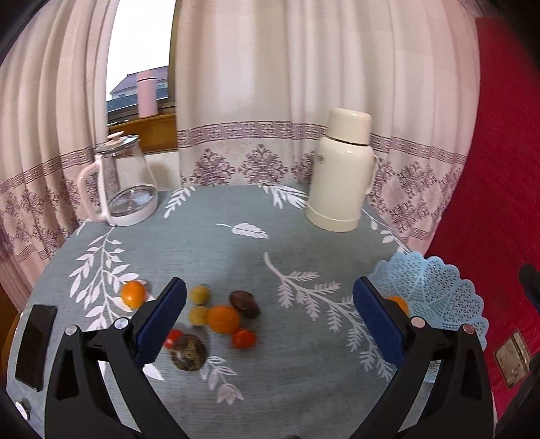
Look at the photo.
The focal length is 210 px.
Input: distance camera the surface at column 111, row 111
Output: 54.9 cm, roughly.
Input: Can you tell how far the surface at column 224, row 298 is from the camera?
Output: I'd say 27.1 cm.
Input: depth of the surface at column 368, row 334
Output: Somewhere near 21.9 cm.
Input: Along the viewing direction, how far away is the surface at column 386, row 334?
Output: 6.7 cm, roughly.
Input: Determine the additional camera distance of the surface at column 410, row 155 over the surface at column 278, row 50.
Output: About 19.8 cm.
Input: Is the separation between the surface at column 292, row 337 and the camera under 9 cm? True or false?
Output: False
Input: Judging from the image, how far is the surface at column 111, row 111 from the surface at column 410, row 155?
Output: My estimate is 115.3 cm.
